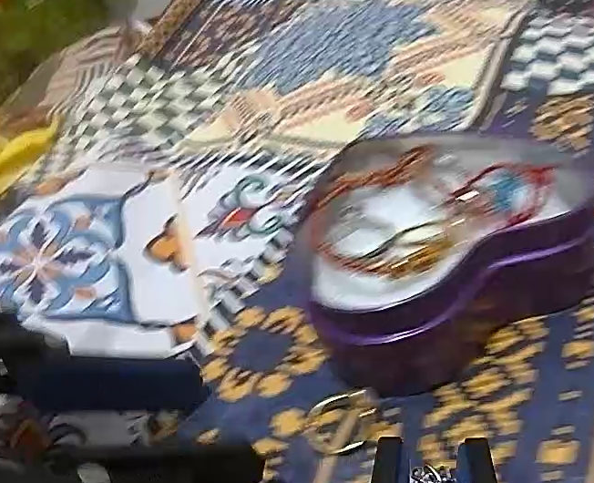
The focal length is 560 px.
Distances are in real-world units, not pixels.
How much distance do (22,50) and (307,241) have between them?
1607 mm

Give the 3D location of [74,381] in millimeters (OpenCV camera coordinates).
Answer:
(-66, 38, 152)

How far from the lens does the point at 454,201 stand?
18.8 centimetres

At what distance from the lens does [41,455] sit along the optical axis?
0.161 meters

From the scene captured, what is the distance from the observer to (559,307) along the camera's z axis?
15.9 cm

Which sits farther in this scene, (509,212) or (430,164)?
(430,164)

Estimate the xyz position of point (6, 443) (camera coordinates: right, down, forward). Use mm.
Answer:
(-100, 61, 161)

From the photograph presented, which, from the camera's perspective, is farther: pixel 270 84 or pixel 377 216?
pixel 270 84

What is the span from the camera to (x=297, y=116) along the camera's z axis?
0.992 feet

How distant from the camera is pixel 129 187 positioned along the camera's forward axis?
0.293m

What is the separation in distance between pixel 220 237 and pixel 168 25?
15.83 inches

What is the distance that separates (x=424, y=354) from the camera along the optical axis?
0.146 m

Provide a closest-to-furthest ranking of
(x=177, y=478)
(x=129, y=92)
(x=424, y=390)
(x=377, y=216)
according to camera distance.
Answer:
1. (x=177, y=478)
2. (x=424, y=390)
3. (x=377, y=216)
4. (x=129, y=92)

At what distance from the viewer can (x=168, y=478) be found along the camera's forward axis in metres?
0.119

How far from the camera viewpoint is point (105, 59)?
1.043m

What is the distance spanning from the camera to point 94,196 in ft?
0.911

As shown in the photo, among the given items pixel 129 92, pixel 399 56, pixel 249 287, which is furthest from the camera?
pixel 129 92

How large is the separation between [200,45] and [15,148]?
0.861ft

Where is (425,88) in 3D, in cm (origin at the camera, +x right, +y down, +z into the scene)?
(6.5, -8.2, 28.6)

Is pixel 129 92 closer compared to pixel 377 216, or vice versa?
pixel 377 216

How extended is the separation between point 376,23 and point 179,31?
0.937ft

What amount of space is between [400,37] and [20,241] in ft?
0.795

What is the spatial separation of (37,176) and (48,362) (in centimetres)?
33.2
